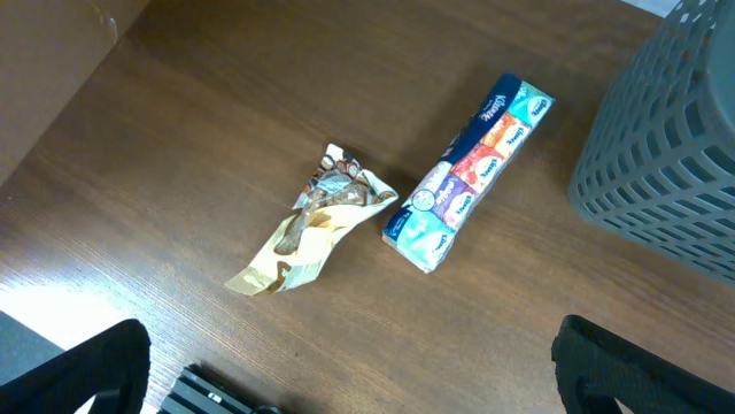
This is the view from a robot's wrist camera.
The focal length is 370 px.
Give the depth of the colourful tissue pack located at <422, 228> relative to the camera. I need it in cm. ~41.9 centimetres
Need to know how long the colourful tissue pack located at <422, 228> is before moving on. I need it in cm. ~26.4 centimetres
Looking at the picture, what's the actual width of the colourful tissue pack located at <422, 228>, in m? ~0.067 metres
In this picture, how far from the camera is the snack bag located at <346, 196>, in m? ~0.436 metres
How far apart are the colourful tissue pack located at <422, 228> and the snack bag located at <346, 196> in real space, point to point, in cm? ~9.5 centimetres
